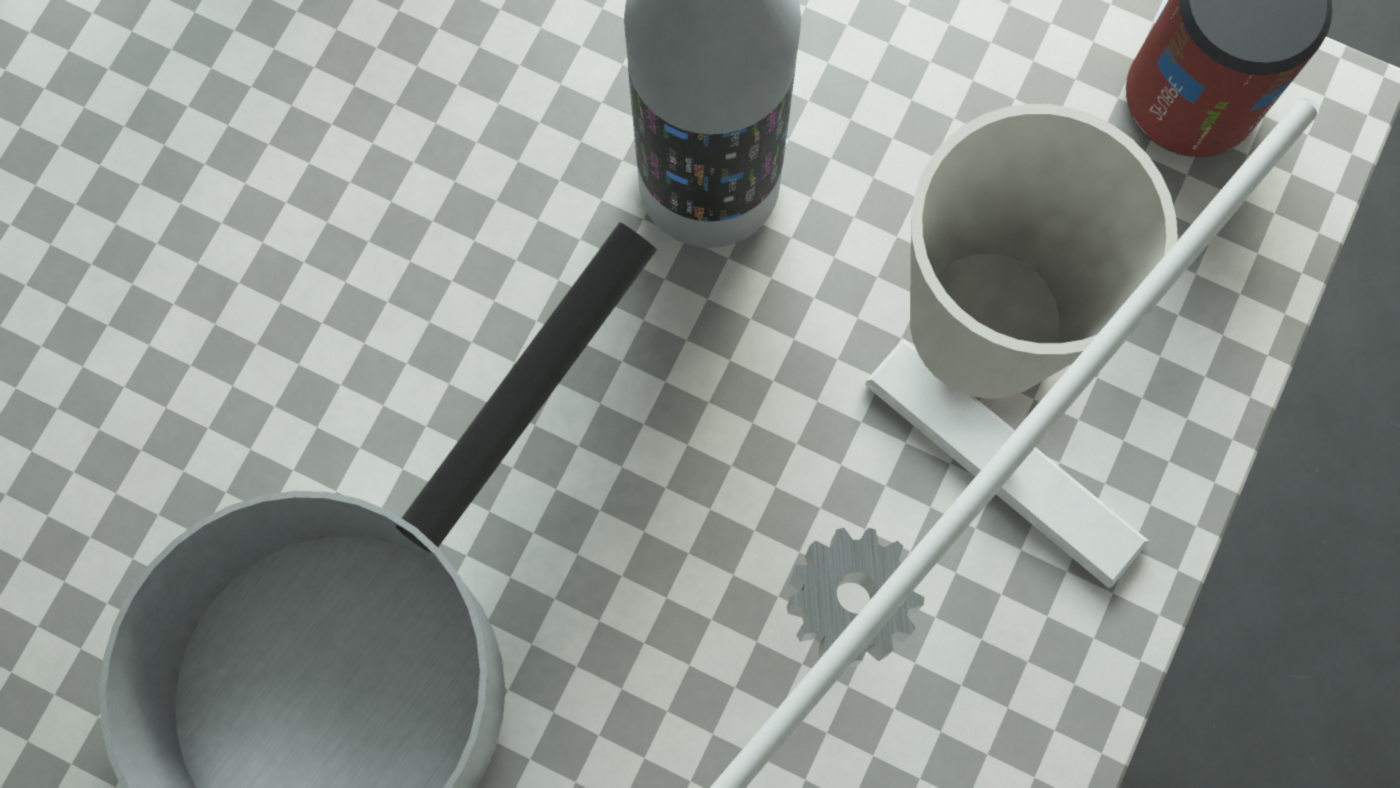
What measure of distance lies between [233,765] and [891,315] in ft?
1.316

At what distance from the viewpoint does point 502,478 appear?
0.846 metres

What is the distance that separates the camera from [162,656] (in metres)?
0.791

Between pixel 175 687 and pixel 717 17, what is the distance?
0.424 meters

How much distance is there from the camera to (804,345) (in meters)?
0.864

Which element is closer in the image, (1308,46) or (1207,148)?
(1308,46)

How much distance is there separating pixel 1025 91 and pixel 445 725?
1.490 ft

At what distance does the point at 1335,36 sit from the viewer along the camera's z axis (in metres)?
1.656

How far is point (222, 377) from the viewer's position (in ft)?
2.820

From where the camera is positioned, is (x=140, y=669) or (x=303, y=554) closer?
(x=140, y=669)

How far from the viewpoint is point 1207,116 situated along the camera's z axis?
839 millimetres

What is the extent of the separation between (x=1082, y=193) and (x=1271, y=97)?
38.5cm

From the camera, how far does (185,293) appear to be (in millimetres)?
871

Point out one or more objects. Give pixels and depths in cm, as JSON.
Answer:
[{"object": "can", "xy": [1220, 68], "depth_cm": 79.3}, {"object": "pot", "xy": [335, 615], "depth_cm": 82.5}]

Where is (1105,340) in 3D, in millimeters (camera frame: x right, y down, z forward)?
(100, -13, 406)

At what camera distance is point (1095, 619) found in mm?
829

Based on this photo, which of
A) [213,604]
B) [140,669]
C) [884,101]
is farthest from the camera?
[884,101]

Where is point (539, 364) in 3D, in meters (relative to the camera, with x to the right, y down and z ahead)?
(-0.072, -0.013, 0.746)
